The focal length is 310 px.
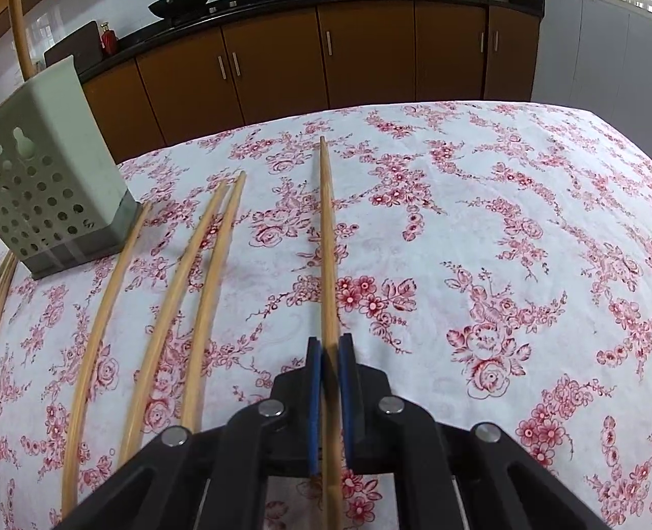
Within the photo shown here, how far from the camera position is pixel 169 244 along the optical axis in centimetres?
19.3

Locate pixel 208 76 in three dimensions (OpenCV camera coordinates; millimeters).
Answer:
(-486, -778, 1057)

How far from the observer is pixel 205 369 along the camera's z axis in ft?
0.432

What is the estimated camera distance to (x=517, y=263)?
0.151 meters

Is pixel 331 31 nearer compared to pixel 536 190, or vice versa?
pixel 536 190

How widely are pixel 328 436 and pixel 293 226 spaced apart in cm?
12.4

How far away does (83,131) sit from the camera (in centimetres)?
14.9

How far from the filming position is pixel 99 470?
9.6cm

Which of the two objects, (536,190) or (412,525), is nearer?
(412,525)

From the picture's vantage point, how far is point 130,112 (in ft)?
3.472

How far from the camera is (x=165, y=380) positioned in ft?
0.422

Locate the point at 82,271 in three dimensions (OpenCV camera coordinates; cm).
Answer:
(-18.9, 0.4, 18.9)

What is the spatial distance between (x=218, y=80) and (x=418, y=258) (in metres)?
1.292

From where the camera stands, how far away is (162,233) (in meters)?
0.203

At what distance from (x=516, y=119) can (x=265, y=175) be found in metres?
0.287

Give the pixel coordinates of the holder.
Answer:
(41, 178)

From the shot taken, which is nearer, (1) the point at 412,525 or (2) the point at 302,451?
(1) the point at 412,525

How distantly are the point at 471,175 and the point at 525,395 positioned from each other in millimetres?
162
